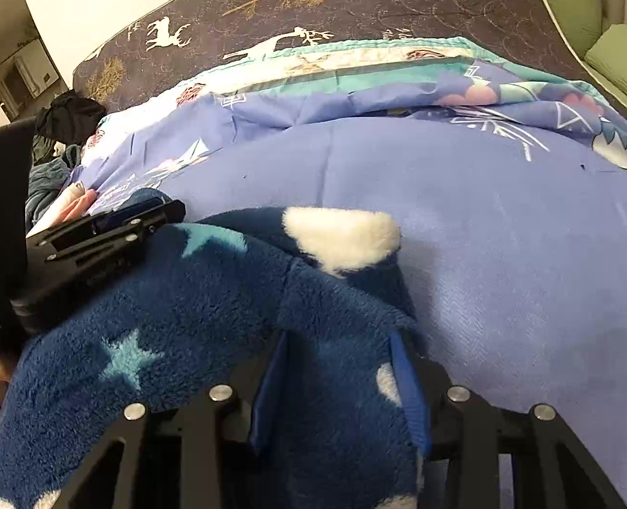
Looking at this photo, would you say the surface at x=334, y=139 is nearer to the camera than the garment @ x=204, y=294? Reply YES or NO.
NO
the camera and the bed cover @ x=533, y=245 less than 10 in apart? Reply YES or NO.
YES
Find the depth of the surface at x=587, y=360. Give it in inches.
The distance between the lens and the surface at x=587, y=360 is 3.9 in.
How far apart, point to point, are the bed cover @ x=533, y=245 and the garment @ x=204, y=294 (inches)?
Taking depth into account, the bed cover @ x=533, y=245 and the garment @ x=204, y=294 are 7.5 in apart.
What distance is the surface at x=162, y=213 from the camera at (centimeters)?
Looking through the camera, the surface at x=162, y=213 is about 19.9 cm away.
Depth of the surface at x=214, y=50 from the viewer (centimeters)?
The camera sees the surface at x=214, y=50 at a depth of 75.6 cm.
